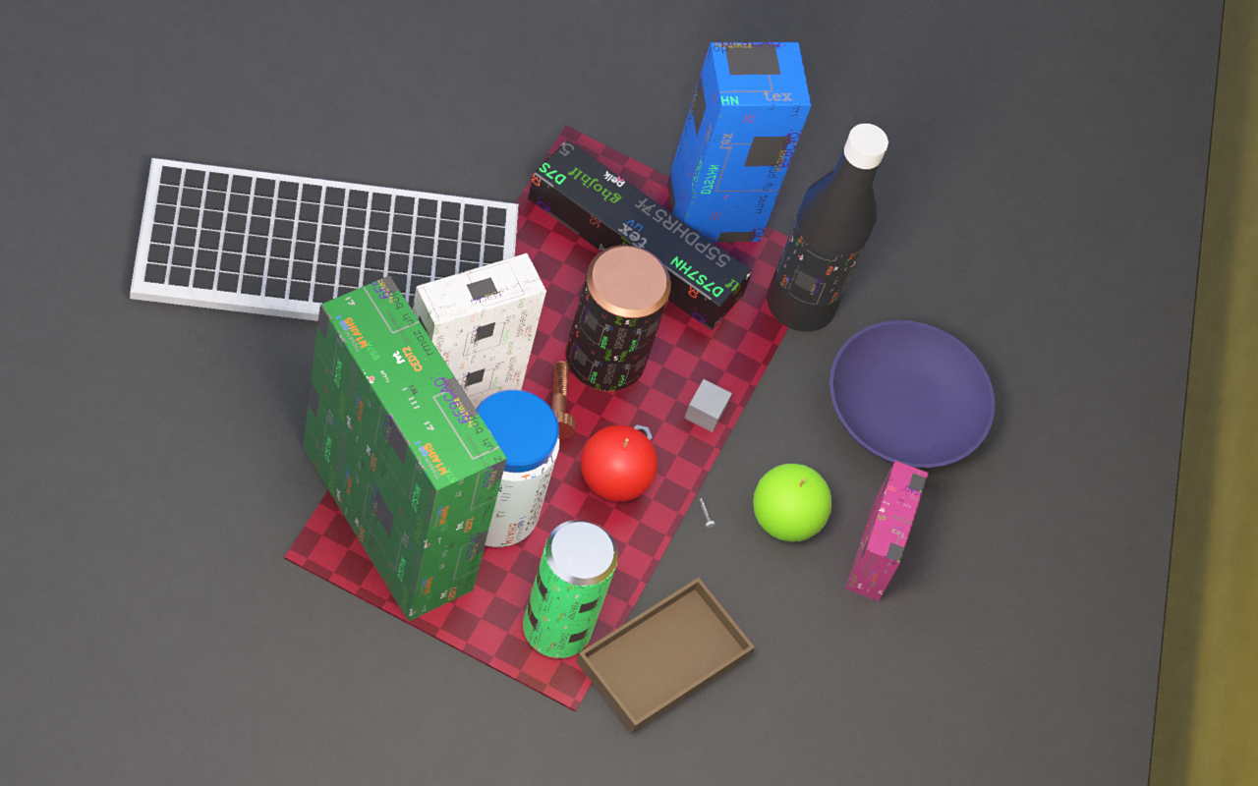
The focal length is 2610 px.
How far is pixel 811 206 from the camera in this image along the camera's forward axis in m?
2.041

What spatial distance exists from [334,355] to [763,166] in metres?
0.424

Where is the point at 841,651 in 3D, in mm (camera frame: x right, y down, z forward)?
(165, 200, 2018)

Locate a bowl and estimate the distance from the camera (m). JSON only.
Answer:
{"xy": [911, 394], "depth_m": 2.143}

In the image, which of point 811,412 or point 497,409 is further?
point 811,412

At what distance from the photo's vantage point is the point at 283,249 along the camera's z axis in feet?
6.875

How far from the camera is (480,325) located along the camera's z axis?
6.350 feet

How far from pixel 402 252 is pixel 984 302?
0.494 m

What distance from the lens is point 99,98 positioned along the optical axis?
216.3cm

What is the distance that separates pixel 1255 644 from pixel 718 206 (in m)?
0.552

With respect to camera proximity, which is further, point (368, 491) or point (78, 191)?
point (78, 191)

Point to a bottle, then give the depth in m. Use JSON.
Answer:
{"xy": [829, 236], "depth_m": 2.040}

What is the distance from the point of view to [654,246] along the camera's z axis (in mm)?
2129

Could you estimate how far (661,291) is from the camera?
2008 millimetres

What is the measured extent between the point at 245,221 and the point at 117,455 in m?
0.228

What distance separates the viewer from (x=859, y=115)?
228.5 centimetres

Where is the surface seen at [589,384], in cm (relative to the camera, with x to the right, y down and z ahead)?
(-3.2, -0.7, 209.0)

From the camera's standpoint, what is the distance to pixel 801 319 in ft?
7.031

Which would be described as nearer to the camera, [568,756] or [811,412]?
[568,756]
